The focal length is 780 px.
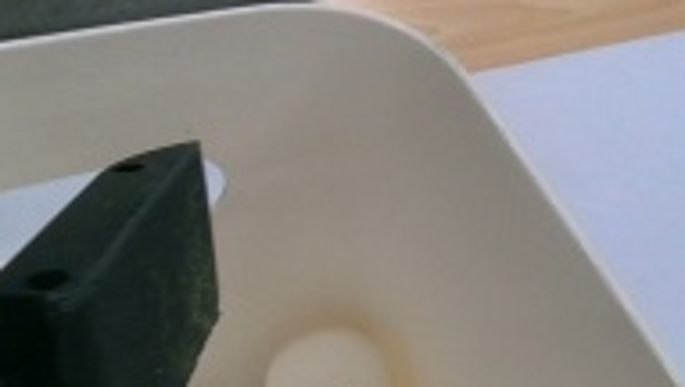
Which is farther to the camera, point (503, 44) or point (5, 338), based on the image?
point (503, 44)

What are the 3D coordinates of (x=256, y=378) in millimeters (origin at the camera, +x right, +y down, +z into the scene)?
(-28, 61, 256)

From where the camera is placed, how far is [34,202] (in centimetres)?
30.9

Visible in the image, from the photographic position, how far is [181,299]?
0.10 m

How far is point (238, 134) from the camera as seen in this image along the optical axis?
190mm

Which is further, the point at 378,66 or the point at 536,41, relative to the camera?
the point at 536,41

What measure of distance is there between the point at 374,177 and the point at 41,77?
77 mm

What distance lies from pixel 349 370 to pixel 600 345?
0.12 meters

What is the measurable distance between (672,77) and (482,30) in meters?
0.11

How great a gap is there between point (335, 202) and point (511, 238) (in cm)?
6.8

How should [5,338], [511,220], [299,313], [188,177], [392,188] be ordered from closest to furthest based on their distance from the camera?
[5,338] < [188,177] < [511,220] < [392,188] < [299,313]

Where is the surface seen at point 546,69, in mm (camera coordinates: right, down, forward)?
(104, -62, 390)

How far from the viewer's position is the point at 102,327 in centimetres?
7.8

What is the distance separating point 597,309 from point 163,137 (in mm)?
104

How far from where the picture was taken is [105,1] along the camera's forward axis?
150.3 centimetres

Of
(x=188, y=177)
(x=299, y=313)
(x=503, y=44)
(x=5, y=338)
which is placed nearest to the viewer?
(x=5, y=338)

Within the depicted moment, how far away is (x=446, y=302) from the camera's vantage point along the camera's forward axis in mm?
190

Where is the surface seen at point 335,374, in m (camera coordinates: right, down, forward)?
(-0.002, 0.056, 0.237)

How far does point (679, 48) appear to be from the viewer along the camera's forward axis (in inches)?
15.99

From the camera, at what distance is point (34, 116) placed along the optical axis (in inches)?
6.69

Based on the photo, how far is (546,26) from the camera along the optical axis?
44.9 cm

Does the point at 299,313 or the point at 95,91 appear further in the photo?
the point at 299,313

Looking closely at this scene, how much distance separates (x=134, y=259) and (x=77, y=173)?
102mm
